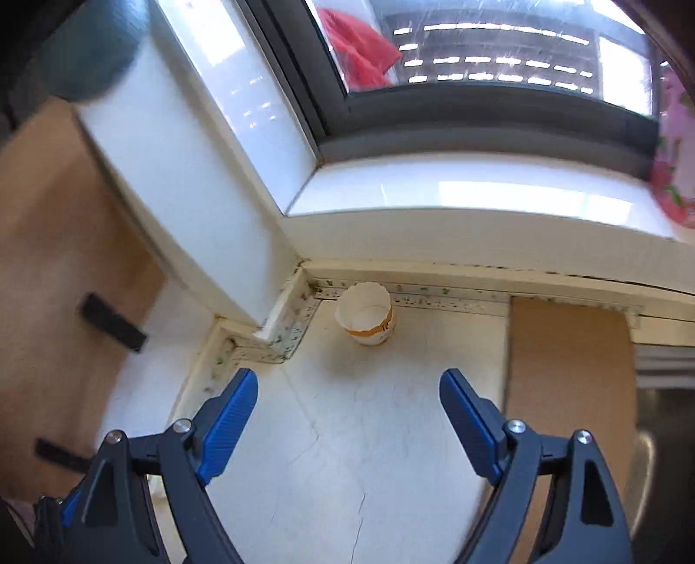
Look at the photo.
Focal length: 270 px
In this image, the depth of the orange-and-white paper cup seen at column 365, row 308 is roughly 10.4 inches.
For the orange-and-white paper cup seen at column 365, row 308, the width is 2.6 inches.
